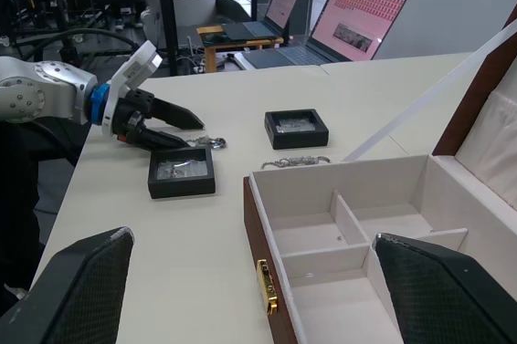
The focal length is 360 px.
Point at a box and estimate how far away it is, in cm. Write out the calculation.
Location: (311, 132)
Edges: (267, 131), (326, 127)
Size in the image = √((326 - 267)² + (131 - 127)²) = 59 px
Physical size ≈ 7.3 cm
Depth = focal length · physical size / size in the image = 360 · 7.3 / 59 = 44.5 cm
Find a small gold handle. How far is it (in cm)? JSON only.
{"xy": [263, 274], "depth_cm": 22.6}
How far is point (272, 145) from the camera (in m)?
0.45
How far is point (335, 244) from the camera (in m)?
0.30
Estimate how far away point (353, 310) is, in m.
0.25
